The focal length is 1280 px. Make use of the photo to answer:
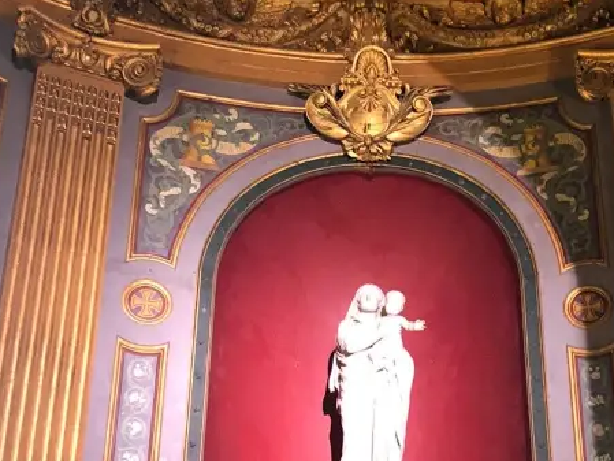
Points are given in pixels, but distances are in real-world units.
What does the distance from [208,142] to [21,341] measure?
236cm

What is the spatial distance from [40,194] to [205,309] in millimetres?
1428

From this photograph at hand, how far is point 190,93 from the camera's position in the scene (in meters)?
10.3

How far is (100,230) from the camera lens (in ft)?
30.4

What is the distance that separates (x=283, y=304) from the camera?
9784mm

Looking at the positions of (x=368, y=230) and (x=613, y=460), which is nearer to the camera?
(x=613, y=460)

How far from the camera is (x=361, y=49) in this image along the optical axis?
1050cm

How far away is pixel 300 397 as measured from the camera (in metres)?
9.45

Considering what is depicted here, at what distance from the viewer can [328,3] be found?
10678 millimetres

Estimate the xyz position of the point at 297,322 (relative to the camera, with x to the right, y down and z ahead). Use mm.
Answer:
(-71, 694, 9732)

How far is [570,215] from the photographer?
969cm

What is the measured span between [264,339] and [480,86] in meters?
2.80

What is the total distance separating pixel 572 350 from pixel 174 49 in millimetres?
3964

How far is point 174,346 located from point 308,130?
227 cm

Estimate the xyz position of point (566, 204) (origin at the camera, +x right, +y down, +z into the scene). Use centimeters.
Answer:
(200, -20, 975)

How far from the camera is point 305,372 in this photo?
9.54m

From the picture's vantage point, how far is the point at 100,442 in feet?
28.2

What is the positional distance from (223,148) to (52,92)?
1.38 meters

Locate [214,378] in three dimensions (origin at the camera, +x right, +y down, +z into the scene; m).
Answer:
(-0.66, 1.06, 9.27)
